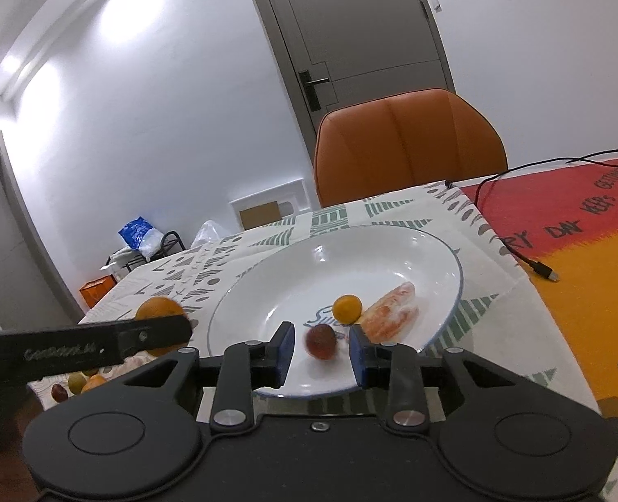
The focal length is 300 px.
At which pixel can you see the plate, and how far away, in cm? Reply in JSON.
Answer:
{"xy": [352, 253], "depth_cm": 30.1}

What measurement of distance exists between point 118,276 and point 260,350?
2.362 m

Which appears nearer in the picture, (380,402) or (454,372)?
(454,372)

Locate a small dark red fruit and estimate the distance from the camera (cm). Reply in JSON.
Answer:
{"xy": [320, 341], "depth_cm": 19.6}

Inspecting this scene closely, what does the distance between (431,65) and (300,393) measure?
67.82 inches

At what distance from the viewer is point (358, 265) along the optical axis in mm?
294

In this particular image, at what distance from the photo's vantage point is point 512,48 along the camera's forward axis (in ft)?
2.293

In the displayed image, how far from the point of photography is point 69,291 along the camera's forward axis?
214.0 cm

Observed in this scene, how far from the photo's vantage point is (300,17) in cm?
128.3

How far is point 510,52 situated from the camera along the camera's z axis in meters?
0.728

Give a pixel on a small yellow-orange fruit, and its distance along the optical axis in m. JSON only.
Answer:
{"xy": [346, 308], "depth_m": 0.231}

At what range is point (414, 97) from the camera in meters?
0.690

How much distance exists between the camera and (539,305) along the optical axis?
162 millimetres

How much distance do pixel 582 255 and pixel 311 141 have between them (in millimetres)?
1543

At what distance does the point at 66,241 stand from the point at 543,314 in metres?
3.012

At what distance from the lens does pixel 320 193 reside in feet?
2.167

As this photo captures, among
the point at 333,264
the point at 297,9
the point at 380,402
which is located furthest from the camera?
the point at 297,9

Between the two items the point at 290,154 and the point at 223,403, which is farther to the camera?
the point at 290,154

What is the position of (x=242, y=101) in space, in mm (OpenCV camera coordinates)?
(-372, -831, 1527)

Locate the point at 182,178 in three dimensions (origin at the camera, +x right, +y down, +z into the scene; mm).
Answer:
(-793, -454, 1765)
